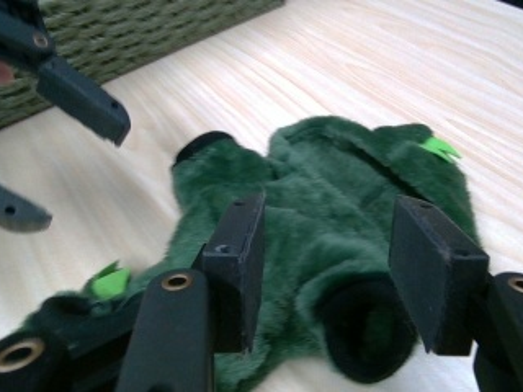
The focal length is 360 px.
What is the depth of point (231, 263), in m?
0.070
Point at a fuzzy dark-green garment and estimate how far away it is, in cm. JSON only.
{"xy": [335, 170], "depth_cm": 22.5}
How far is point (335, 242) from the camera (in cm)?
14.6
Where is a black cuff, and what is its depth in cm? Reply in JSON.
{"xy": [362, 314], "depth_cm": 14.2}
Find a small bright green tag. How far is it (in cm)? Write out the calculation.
Location: (110, 281)
Endpoints: (100, 271), (121, 292)
Apparent size = sqrt((121 - 100)**2 + (292 - 271)**2) = 30 px
Actual size ~ 1.6 cm
Depth = focal length * actual size / apparent size = 360 * 1.6 / 30 = 19.2 cm
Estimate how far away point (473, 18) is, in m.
0.339
